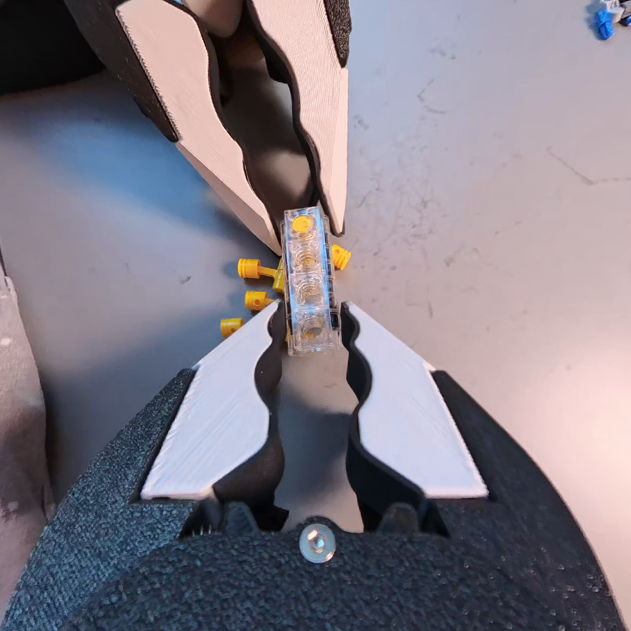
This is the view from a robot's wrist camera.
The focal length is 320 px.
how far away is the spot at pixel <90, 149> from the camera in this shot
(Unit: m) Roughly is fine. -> I'd say 0.20 metres.
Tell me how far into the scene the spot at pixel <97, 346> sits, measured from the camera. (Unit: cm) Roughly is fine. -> It's about 16 centimetres away.
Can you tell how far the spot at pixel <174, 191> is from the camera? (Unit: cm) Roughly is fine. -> That's 19 centimetres.
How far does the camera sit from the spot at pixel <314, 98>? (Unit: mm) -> It's about 134 millimetres away.
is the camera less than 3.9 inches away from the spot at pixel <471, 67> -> no
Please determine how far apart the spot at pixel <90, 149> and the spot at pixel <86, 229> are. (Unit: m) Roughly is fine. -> The distance is about 0.05 metres.
